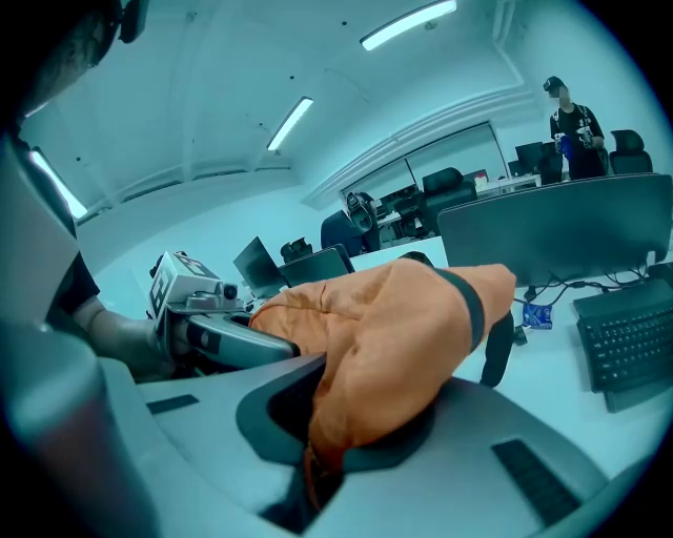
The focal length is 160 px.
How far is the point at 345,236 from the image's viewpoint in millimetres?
1382

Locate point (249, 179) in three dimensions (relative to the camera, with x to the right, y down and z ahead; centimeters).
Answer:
(-199.9, -211.2, 298.8)

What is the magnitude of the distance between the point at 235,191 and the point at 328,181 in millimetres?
1999

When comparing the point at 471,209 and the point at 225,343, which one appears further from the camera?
the point at 471,209

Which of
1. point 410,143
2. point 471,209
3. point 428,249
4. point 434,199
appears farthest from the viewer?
point 410,143

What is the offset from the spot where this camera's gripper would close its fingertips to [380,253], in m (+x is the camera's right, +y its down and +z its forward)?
(0.319, -0.197, 1.060)

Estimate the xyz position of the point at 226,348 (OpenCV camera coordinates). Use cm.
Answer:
(-9.8, 6.6, 11.4)

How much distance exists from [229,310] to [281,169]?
453.3 cm

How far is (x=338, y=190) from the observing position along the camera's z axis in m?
3.666

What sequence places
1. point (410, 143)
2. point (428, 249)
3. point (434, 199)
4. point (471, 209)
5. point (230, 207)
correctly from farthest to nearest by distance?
point (230, 207) → point (410, 143) → point (434, 199) → point (428, 249) → point (471, 209)

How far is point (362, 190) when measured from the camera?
137.58 inches

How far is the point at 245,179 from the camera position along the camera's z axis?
292.5 centimetres

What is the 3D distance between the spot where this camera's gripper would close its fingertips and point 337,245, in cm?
59.0

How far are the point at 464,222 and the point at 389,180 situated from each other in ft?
11.176

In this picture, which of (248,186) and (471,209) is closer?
(471,209)

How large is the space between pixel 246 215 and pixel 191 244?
1178 millimetres

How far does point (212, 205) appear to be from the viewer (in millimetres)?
2448

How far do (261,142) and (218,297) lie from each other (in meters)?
3.778

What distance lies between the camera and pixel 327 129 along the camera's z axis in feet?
8.925

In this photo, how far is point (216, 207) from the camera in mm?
2484

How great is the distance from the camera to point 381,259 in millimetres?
1047

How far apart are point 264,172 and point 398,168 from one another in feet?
10.002

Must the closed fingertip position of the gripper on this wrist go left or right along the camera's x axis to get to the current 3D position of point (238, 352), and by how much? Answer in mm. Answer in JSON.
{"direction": "left", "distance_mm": 78}

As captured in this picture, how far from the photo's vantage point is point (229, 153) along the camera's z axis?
233.4 centimetres

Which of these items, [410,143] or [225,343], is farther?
[410,143]

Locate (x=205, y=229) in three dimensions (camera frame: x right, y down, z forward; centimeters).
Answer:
(-241.2, -78.8, 232.8)
